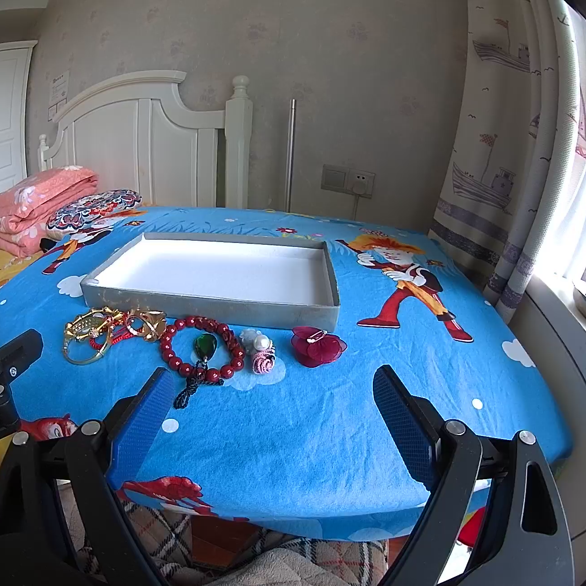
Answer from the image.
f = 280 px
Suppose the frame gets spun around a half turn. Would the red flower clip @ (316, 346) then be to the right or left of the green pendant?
left
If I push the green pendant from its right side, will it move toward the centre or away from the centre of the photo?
away from the centre
